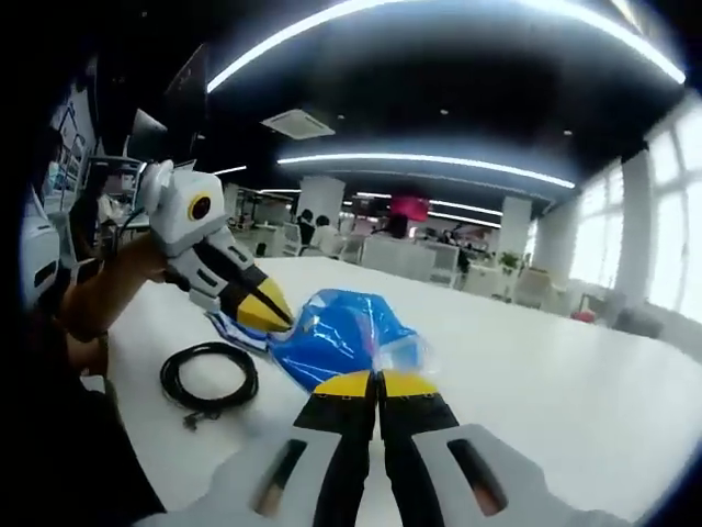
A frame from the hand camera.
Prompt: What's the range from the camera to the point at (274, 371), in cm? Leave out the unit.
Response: 26

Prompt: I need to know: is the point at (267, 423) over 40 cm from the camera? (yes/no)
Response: No.

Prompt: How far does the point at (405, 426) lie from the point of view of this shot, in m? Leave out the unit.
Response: 0.06

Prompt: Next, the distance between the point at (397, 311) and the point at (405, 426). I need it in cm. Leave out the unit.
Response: 56

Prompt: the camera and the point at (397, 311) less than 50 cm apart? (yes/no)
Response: No.

